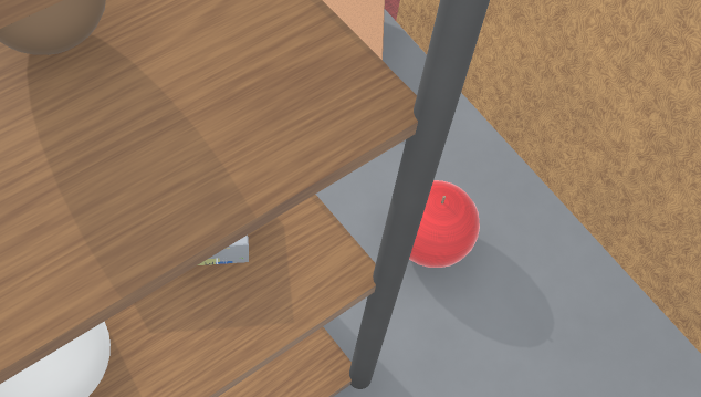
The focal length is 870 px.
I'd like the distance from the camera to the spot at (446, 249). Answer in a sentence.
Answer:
The camera depth at the spot at (446, 249) is 78.6 cm.
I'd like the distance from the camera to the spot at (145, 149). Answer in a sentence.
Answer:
The camera depth at the spot at (145, 149) is 42.1 cm.
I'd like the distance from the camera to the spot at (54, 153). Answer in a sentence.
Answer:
The camera depth at the spot at (54, 153) is 41.5 cm.
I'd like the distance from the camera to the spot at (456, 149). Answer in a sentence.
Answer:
The camera depth at the spot at (456, 149) is 91.6 cm.
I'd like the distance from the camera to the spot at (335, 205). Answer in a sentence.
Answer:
The camera depth at the spot at (335, 205) is 86.6 cm.
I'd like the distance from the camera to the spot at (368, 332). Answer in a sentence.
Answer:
The camera depth at the spot at (368, 332) is 66.4 cm.
